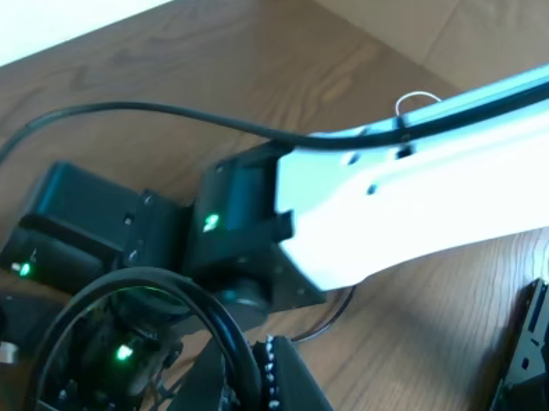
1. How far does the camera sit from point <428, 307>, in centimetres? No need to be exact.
56cm
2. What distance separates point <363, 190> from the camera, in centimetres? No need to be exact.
19cm
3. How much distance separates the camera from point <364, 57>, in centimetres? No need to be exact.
87cm
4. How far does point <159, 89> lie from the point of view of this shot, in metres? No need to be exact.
0.66m
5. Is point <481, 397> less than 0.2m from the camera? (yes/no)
No
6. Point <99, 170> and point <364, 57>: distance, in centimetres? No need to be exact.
56cm
